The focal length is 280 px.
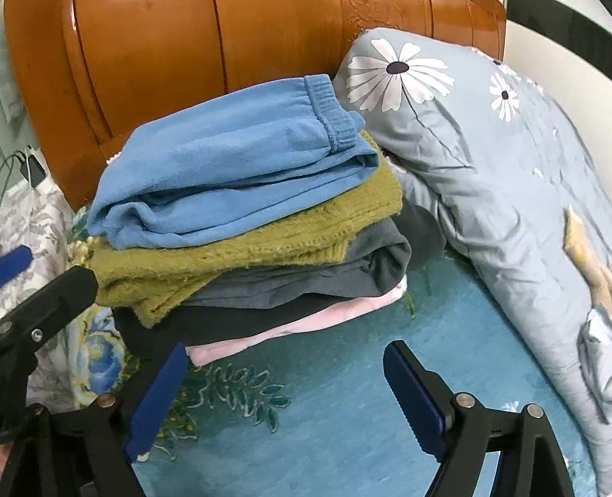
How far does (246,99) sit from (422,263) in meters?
0.28

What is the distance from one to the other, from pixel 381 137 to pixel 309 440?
494 millimetres

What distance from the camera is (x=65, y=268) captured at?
0.35 metres

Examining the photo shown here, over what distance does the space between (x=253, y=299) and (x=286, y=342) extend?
0.367ft

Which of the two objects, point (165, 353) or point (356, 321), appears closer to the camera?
point (165, 353)

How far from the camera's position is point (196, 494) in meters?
0.20

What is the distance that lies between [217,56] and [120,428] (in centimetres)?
58.1

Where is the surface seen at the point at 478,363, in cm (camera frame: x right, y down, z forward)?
(24.7, 15.3, 31.6)

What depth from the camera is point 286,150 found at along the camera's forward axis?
7.57 inches

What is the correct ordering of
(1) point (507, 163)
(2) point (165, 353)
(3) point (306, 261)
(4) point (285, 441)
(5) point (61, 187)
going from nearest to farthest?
(2) point (165, 353), (3) point (306, 261), (4) point (285, 441), (5) point (61, 187), (1) point (507, 163)

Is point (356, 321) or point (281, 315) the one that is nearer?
point (281, 315)

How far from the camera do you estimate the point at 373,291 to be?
287mm

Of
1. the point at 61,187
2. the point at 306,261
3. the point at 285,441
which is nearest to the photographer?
the point at 306,261

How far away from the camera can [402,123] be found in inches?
17.62

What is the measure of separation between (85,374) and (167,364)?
0.28m

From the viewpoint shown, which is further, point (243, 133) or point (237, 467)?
point (237, 467)

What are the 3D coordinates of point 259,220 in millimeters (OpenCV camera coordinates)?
(-32, -20, 192)

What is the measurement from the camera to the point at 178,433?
0.24 m

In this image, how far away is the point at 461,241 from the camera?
0.41 metres

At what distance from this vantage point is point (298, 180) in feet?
0.68

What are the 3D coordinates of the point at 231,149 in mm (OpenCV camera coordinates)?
(-48, -66, 173)

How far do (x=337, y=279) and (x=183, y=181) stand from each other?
0.17m

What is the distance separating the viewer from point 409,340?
339 mm
